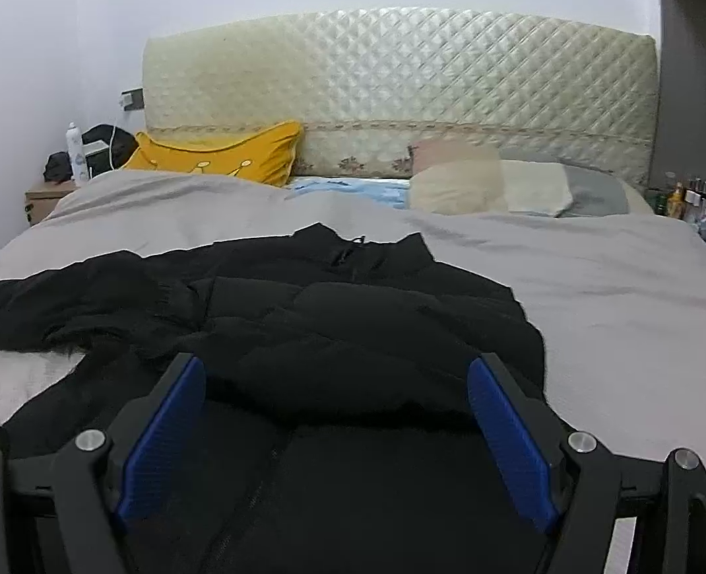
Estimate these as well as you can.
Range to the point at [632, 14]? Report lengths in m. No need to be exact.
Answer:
0.85 metres
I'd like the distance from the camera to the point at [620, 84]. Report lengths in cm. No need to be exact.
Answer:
91 centimetres
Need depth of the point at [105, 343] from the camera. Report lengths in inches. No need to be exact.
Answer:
17 inches
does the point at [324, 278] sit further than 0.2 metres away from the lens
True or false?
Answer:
True
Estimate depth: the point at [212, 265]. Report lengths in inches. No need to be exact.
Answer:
23 inches
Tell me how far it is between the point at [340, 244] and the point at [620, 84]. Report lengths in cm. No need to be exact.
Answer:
101 centimetres
